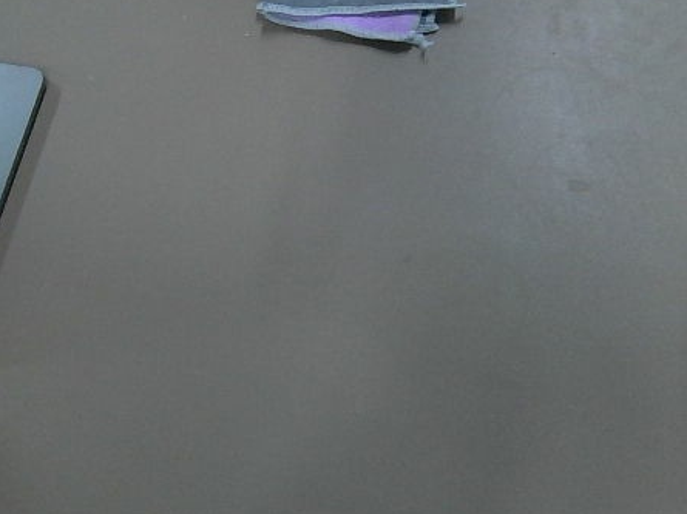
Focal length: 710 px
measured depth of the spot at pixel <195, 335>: 43.4 centimetres
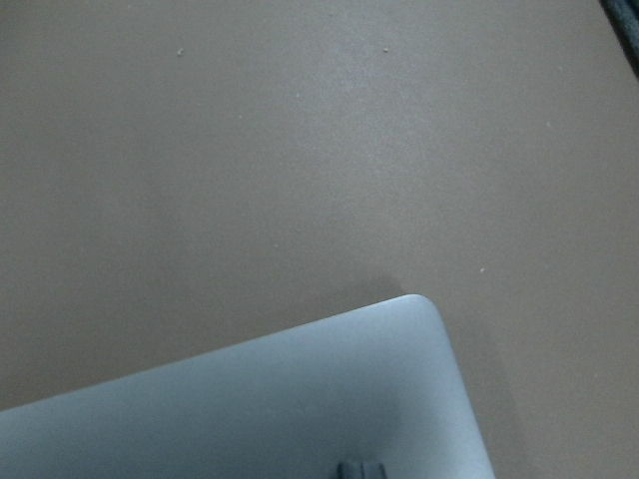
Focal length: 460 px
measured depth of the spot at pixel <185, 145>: 21.1 centimetres
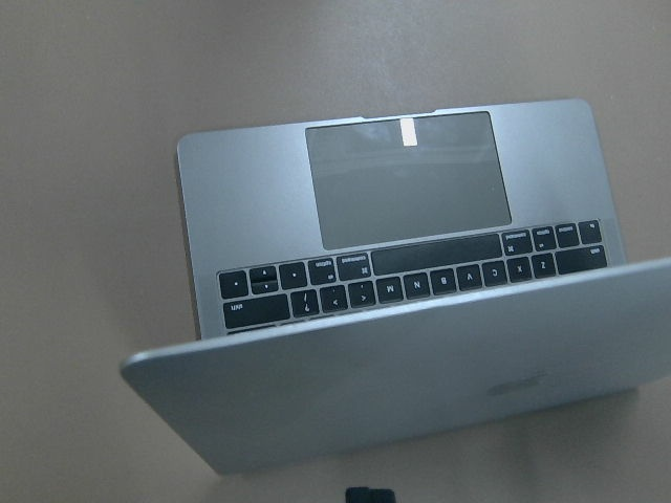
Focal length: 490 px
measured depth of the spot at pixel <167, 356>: 14.4 centimetres
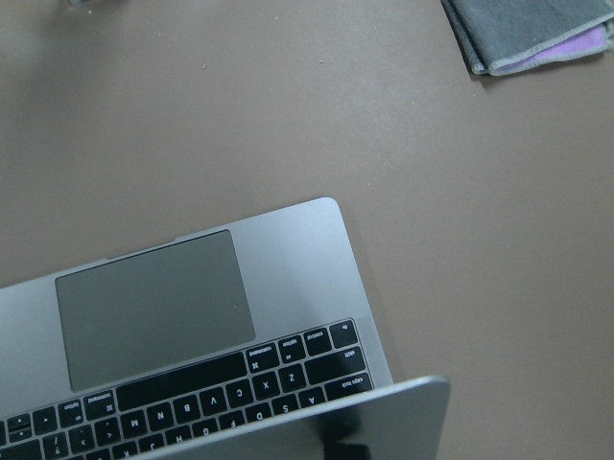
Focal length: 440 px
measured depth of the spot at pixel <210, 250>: 33.1 centimetres
